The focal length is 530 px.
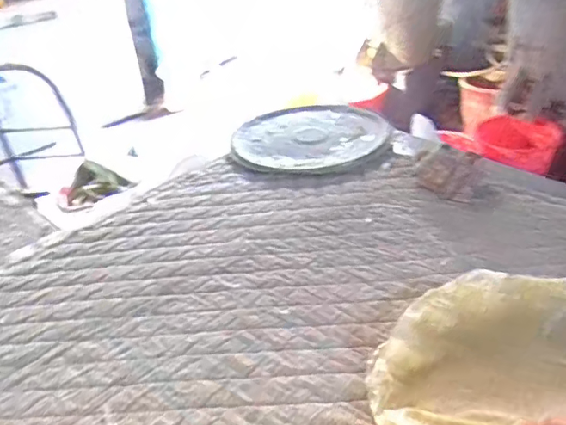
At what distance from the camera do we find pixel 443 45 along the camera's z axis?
2342 mm

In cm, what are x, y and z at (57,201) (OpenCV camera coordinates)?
(-71.1, -3.4, 166.4)

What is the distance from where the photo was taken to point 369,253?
0.87 metres

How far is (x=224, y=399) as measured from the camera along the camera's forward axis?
26.01 inches

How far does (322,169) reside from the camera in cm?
105.4

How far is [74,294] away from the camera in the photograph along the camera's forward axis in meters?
0.83

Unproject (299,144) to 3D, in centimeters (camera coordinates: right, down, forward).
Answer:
(3.6, -14.5, 113.8)

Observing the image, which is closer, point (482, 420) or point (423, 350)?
point (482, 420)

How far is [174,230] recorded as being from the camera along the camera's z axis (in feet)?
3.12

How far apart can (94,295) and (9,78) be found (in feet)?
6.93

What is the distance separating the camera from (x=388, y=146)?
3.607ft

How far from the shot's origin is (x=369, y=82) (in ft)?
7.93

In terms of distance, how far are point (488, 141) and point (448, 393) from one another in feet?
5.63

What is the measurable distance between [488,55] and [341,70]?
705 millimetres

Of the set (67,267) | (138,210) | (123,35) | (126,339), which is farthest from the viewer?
(123,35)

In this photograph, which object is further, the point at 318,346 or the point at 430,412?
the point at 318,346

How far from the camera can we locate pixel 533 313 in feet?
2.29

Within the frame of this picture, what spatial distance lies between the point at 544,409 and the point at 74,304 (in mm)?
654

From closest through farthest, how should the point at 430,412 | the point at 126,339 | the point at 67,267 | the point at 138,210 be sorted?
1. the point at 430,412
2. the point at 126,339
3. the point at 67,267
4. the point at 138,210

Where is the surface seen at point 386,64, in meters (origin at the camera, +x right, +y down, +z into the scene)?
(0.453, -0.649, 2.311)

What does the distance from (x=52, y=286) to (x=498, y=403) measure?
666 mm

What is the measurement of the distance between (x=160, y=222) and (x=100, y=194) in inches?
26.78

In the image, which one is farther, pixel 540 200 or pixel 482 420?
pixel 540 200
